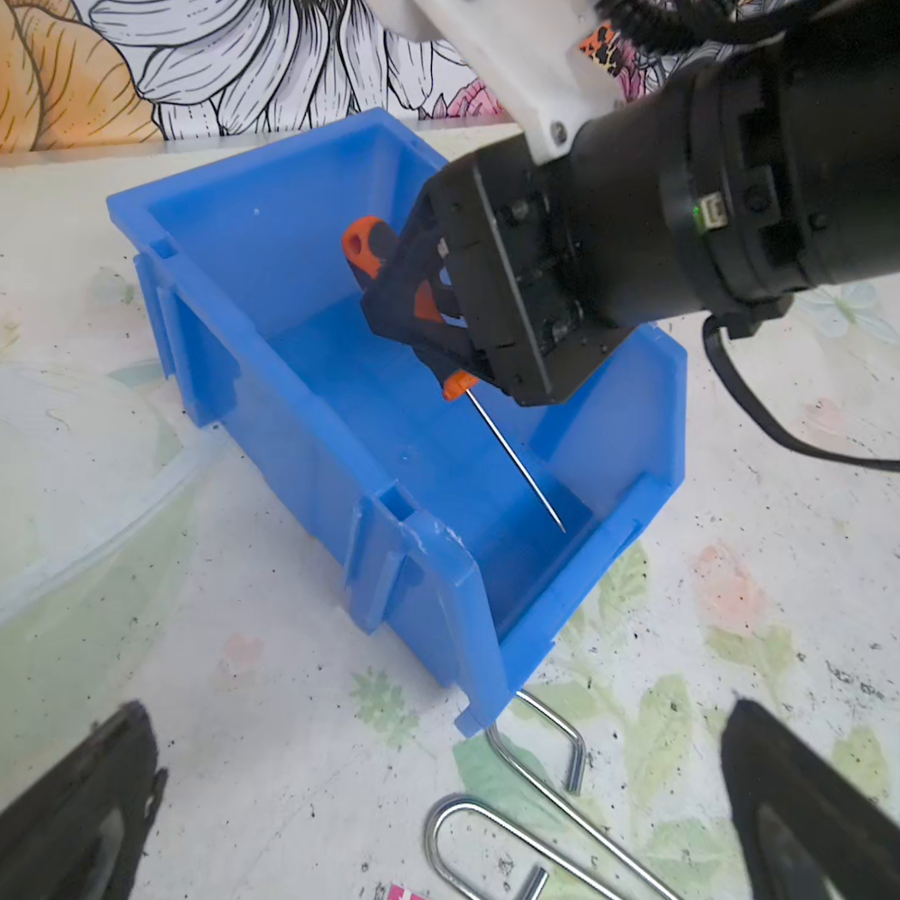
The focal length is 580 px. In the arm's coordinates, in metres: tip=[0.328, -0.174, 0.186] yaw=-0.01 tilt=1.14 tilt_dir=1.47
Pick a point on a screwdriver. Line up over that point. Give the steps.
Screwdriver: at (454, 384)
Going straight down, the gripper lands at: (357, 835)
Error right in the picture ≈ 0.017 m
Error up in the picture ≈ 0.124 m
Picture right, in the arm's axes = (cos(yaw), sin(yaw)) = (cos(-0.01), sin(-0.01)) = (1.000, -0.010)
Picture up, in the arm's axes = (-sin(yaw), cos(yaw)) = (0.010, 1.000)
Move = error right × picture right + error up × picture up = 0.017 × (1.000, -0.010) + 0.124 × (0.010, 1.000) = (0.018, 0.124) m
Target = tip + move = (0.328, -0.174) + (0.018, 0.124) = (0.346, -0.050) m
Distance to move = √(0.018² + 0.124²) = 0.125 m
Lined up already (within 0.02 m)? 0.125 ≥ 0.02, so no
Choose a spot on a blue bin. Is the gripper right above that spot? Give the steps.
Blue bin: at (386, 488)
Going straight down, the gripper lands at: (357, 835)
Error right in the picture ≈ -0.007 m (measured in the arm's xy plane; from this camera angle, the point appears right of the landing spot)
Error up in the picture ≈ 0.080 m
Picture right, in the arm's axes = (cos(yaw), sin(yaw)) = (cos(-0.01), sin(-0.01)) = (1.000, -0.010)
Picture up, in the arm's axes = (-sin(yaw), cos(yaw)) = (0.010, 1.000)
Move = error right × picture right + error up × picture up = -0.007 × (1.000, -0.010) + 0.080 × (0.010, 1.000) = (-0.006, 0.080) m
Target = tip + move = (0.328, -0.174) + (-0.006, 0.080) = (0.322, -0.094) m
Distance to move = √((-0.006)² + 0.080²) = 0.080 m
Lined up (within 0.02 m)? 0.080 ≥ 0.02, so no
